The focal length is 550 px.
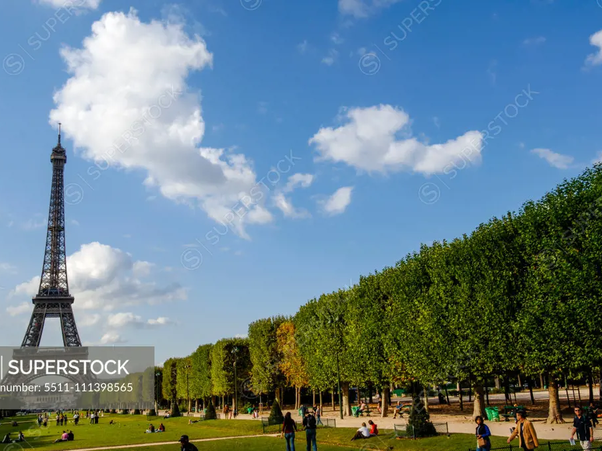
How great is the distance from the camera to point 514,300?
33.0m

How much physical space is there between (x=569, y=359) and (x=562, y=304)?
328 centimetres

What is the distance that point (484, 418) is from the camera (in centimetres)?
4073

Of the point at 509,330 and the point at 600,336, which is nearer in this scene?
the point at 600,336

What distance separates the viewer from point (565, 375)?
32.2m

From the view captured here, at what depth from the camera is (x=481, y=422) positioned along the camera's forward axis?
16756 mm

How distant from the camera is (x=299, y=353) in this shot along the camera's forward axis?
62.5m

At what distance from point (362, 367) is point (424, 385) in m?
8.36

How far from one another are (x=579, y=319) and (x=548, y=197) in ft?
23.8

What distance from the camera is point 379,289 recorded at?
47.5 metres

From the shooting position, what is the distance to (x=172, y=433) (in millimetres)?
46829

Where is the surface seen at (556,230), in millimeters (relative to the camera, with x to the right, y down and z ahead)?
(14072, 259, 30173)

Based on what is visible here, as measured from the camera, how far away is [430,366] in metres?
37.9

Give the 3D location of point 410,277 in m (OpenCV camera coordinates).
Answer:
(8.30, 3.92, 41.45)

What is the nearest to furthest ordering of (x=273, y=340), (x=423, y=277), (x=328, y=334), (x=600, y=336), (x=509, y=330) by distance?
(x=600, y=336), (x=509, y=330), (x=423, y=277), (x=328, y=334), (x=273, y=340)

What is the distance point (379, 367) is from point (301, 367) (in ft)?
62.7

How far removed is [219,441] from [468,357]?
56.0 feet

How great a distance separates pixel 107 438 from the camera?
46104 millimetres

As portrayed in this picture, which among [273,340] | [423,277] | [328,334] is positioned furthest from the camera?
[273,340]

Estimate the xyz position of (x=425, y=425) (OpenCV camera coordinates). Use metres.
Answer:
(6.81, 10.98, 30.02)

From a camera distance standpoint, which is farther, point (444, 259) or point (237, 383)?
point (237, 383)

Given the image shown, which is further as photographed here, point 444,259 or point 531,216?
point 444,259

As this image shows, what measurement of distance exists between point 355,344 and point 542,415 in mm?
15609
